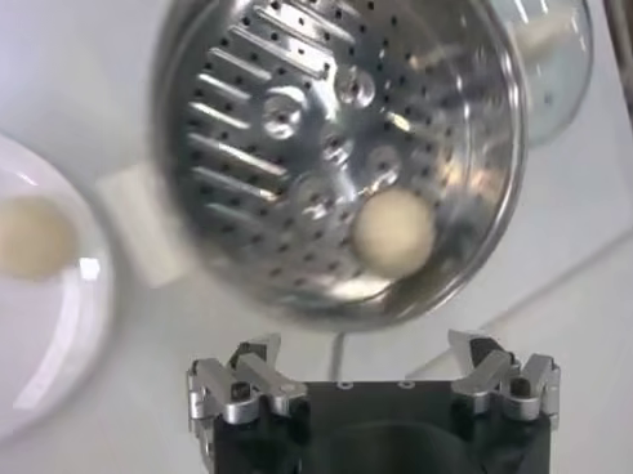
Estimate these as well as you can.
Input: Along the viewing direction, how far away is the point at (316,273)?
(A) 57.8 centimetres (B) 37.8 centimetres
Output: B
Input: Out of the point at (567,97) and the point at (137,21), which is closer in?
(A) the point at (567,97) (B) the point at (137,21)
Output: B
Input: Measure the point at (605,378) to the point at (298,193), straight line.
(A) 89.9 centimetres (B) 42.5 centimetres
Output: B
Input: Distance of the point at (259,229) relative to the point at (316,273)?
(A) 2.3 centimetres (B) 3.8 centimetres (C) 6.3 centimetres
Output: C
Input: For my depth test, please say which of the point at (362,371) and the point at (298,193) is the farther object.
(A) the point at (362,371) (B) the point at (298,193)
Output: A
